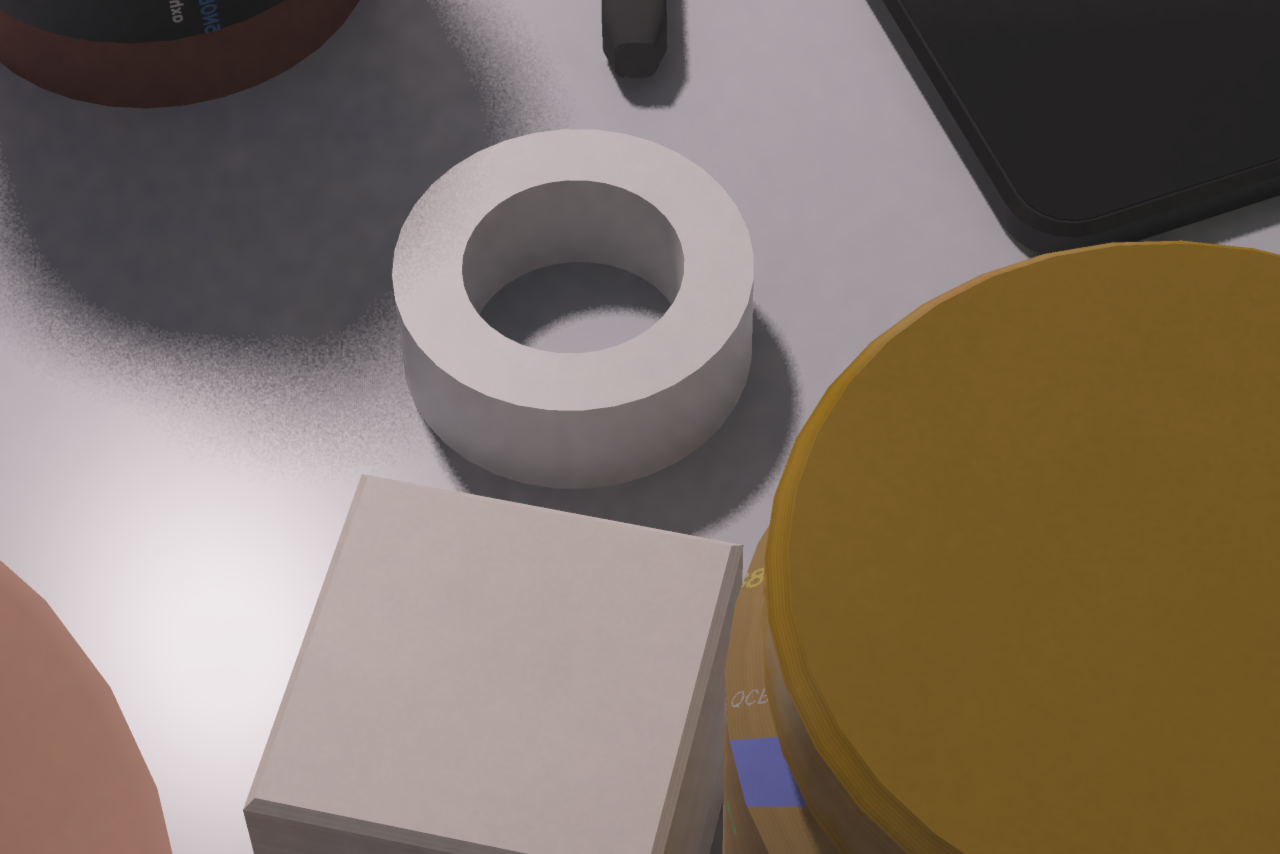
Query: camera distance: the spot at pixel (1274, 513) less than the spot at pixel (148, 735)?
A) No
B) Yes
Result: B) Yes
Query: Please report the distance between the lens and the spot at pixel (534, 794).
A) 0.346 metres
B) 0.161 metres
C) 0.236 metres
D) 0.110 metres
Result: A) 0.346 metres
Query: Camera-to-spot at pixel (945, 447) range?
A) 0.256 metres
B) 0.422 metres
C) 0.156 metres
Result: A) 0.256 metres
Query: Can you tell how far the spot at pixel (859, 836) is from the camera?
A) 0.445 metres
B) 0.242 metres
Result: B) 0.242 metres
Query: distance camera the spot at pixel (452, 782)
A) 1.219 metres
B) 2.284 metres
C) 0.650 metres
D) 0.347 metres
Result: D) 0.347 metres
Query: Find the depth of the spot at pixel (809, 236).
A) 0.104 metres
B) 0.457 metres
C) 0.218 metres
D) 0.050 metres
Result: B) 0.457 metres
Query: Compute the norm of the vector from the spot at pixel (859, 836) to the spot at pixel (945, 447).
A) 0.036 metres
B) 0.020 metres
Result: A) 0.036 metres
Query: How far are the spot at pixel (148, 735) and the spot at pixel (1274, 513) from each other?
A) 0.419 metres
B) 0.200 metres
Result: B) 0.200 metres
